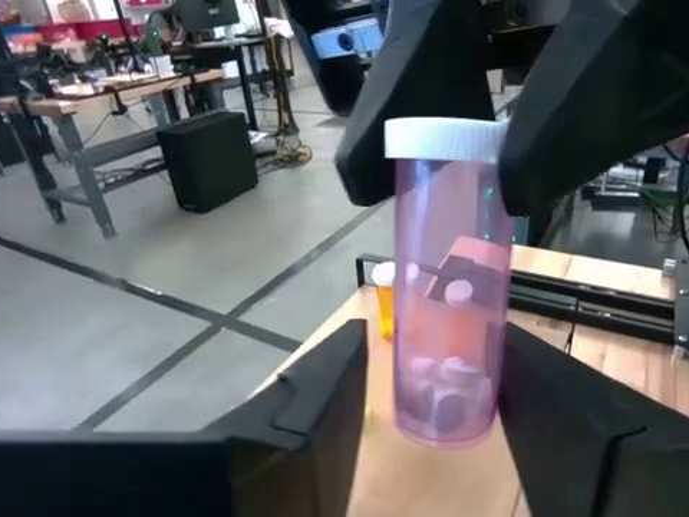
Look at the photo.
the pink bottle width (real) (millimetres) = 23
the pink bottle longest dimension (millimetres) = 63
